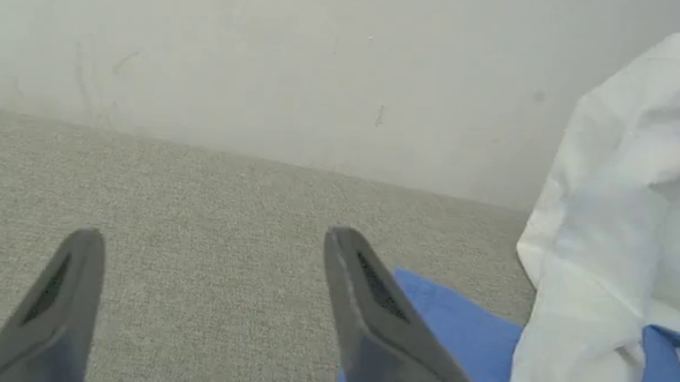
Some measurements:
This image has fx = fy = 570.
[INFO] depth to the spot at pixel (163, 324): 0.21 metres
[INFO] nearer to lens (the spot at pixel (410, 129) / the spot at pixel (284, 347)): the spot at pixel (284, 347)
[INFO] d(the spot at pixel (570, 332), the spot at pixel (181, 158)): 0.22 metres
